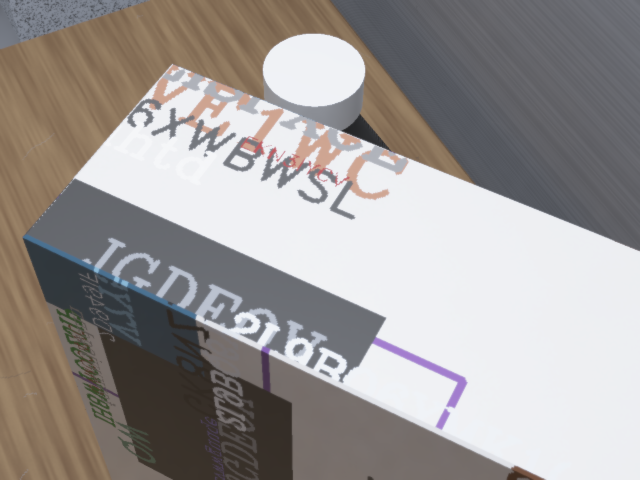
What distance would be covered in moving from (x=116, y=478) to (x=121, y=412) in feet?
0.202

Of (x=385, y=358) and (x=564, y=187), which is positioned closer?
(x=385, y=358)

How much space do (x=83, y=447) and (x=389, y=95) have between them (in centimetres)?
25.0

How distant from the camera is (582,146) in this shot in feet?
1.587

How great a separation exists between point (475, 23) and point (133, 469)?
30.6 centimetres

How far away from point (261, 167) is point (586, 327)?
0.084 meters

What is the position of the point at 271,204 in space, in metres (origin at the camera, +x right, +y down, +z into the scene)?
(-0.011, -0.008, 0.243)

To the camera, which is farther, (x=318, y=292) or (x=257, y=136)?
(x=257, y=136)

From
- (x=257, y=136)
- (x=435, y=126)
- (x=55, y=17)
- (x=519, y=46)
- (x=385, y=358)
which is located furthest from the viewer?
(x=55, y=17)

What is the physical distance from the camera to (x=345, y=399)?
8.59 inches

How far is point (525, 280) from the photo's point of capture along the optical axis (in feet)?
0.758

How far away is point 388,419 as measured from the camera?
0.215 metres

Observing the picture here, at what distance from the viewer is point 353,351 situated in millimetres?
220

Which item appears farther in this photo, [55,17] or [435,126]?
[55,17]

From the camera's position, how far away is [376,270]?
0.232m

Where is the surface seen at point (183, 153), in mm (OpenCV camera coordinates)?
(-33, -21, 251)

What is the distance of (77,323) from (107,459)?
9.0 centimetres

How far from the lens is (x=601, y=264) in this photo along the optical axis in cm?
23.4

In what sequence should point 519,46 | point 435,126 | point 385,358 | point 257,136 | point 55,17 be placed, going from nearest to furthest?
point 385,358, point 257,136, point 519,46, point 435,126, point 55,17

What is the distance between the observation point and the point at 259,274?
0.231 meters

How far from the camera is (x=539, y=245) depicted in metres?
0.237

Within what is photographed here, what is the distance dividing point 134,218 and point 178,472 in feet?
0.334

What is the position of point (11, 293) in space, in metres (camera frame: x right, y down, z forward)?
(-0.145, 0.025, 0.485)
